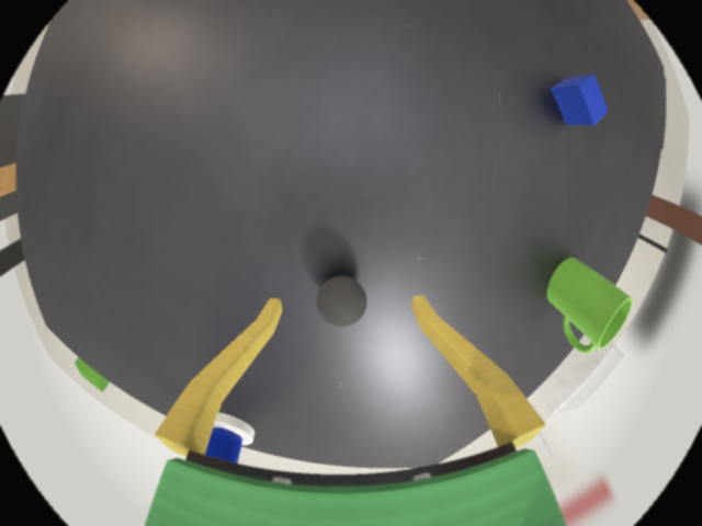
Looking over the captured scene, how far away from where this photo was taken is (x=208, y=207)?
16.8 cm

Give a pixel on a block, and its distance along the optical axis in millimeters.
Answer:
[569,109], 123 millimeters

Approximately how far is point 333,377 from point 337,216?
184 millimetres

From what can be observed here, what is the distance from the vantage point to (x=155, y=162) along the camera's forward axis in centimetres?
14.6

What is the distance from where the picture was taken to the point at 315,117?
0.146 m

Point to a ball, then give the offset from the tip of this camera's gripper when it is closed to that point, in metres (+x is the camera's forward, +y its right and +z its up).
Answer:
(341, 301), offset (0.032, -0.004, -0.003)

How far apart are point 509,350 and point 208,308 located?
0.366 metres

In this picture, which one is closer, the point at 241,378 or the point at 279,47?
the point at 279,47

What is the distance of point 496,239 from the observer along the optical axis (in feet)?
0.629

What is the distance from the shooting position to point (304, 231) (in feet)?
0.596

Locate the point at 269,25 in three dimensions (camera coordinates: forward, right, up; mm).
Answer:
(109, -61, 178)

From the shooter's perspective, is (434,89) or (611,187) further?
(611,187)

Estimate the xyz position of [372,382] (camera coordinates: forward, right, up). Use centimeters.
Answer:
(26.2, 2.6, -14.4)

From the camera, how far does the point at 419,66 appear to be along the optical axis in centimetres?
13.0

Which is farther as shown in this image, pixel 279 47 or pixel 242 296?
pixel 242 296

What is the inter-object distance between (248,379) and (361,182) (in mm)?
259

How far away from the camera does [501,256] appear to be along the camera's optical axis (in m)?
0.200

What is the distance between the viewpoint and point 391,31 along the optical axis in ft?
0.384

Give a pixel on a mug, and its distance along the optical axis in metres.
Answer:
(588, 304), 0.156 metres

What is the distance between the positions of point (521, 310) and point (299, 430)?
0.363 meters
